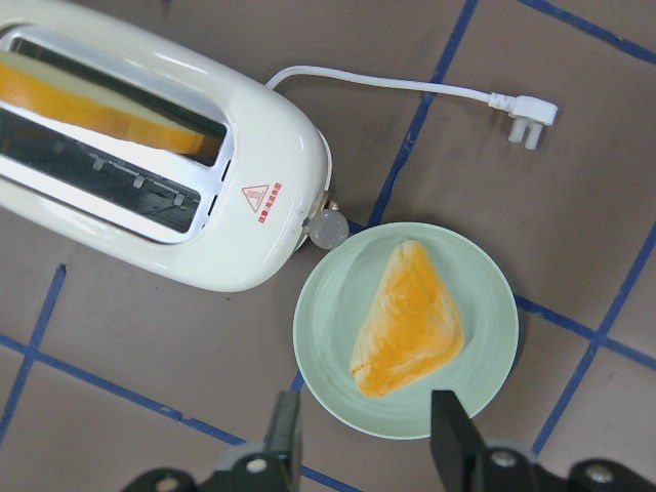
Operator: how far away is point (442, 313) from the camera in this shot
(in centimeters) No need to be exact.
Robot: 40
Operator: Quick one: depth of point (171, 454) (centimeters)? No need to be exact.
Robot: 47
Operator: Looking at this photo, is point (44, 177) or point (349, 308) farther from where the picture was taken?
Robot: point (349, 308)
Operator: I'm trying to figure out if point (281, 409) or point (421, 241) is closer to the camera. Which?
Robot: point (281, 409)
